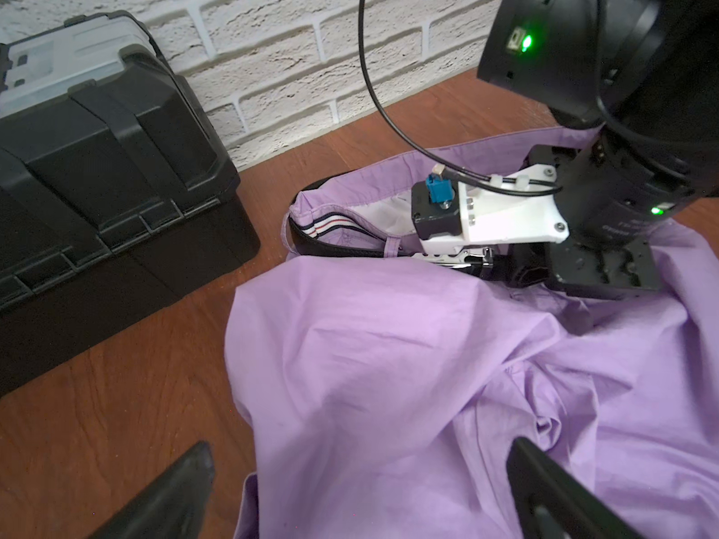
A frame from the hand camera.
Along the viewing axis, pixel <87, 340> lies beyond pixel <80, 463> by 43 mm.
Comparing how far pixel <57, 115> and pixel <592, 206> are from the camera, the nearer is pixel <592, 206>.
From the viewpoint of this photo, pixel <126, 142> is 209 mm away.
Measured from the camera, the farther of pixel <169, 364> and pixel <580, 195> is pixel <169, 364>.
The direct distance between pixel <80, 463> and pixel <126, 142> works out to 256 mm.
